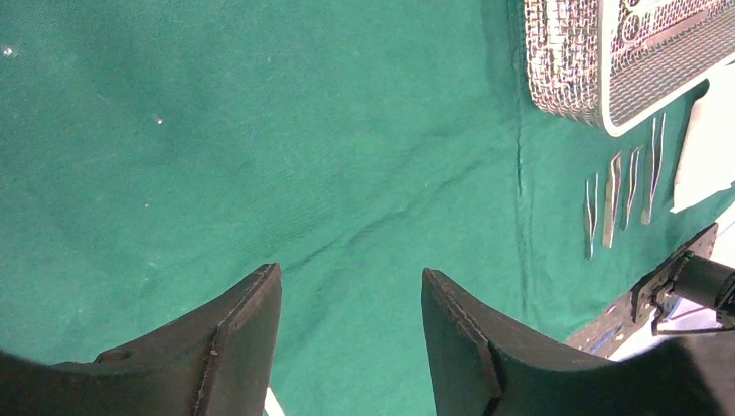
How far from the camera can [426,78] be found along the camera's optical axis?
0.285 m

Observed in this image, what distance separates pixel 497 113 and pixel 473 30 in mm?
66

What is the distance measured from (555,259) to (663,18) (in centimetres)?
24.0

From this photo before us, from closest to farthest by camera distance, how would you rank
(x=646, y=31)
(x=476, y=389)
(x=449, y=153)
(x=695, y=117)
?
(x=476, y=389) < (x=449, y=153) < (x=646, y=31) < (x=695, y=117)

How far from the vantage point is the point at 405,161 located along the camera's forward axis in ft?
0.976

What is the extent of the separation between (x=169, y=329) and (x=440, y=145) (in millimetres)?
251

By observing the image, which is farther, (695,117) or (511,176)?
(695,117)

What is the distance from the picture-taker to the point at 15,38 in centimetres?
16.9

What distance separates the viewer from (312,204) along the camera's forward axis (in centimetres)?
26.8

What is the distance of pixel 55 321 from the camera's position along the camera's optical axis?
0.208m

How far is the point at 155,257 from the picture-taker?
8.88 inches

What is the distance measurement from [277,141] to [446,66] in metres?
0.126

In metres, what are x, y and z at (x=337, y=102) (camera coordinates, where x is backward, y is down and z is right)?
(-0.256, -0.062, -0.018)

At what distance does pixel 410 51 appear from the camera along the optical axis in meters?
0.273

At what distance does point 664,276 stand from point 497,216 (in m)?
0.388

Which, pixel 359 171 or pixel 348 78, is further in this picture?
pixel 359 171

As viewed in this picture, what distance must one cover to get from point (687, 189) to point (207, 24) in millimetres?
566

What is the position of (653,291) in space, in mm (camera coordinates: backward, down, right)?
(-600, 115, 394)

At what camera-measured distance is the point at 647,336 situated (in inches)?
25.97

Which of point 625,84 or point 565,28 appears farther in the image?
point 625,84

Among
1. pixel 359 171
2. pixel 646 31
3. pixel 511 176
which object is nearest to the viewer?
pixel 359 171

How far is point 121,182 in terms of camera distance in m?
0.205

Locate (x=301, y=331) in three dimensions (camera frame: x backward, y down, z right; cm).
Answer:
(-29.5, 8.5, -4.5)
